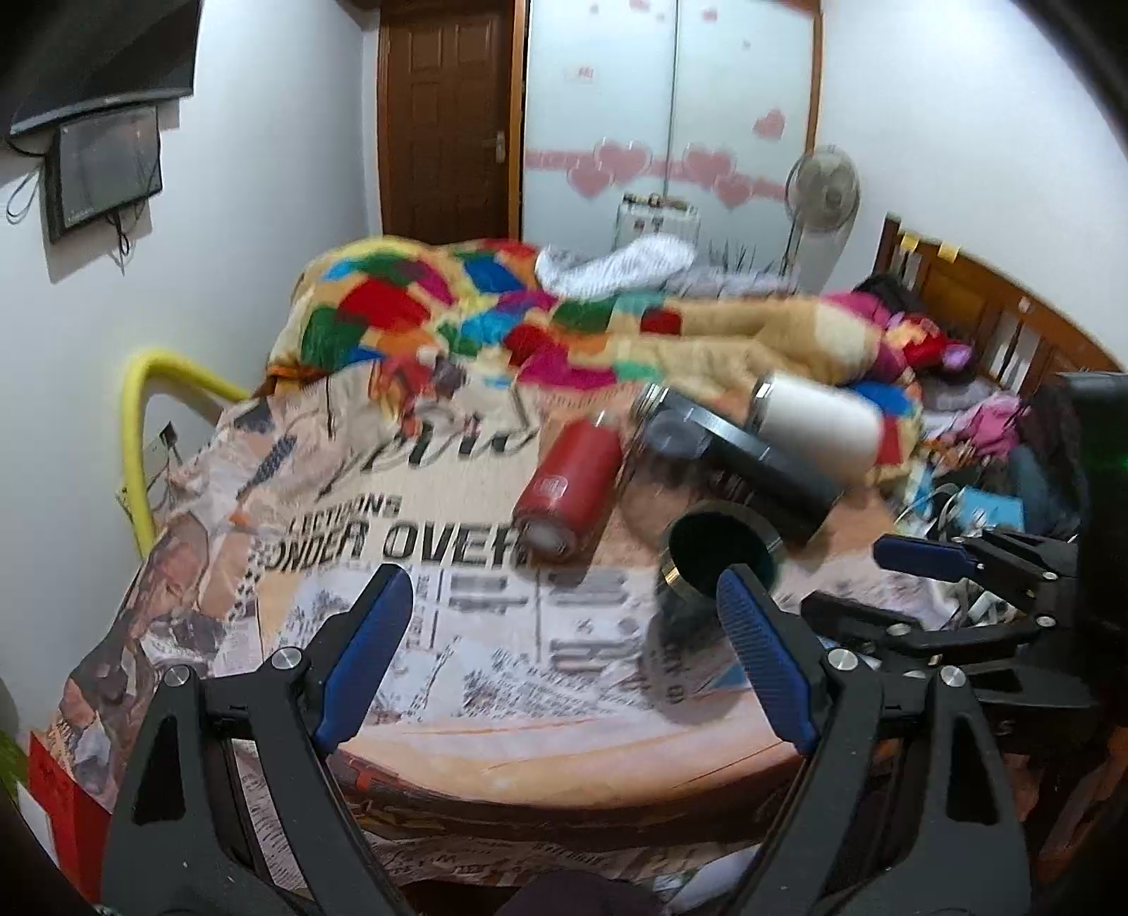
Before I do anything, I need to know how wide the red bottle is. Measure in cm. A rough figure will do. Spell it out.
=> Six centimetres
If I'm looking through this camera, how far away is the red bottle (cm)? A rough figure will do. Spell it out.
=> Twenty-nine centimetres
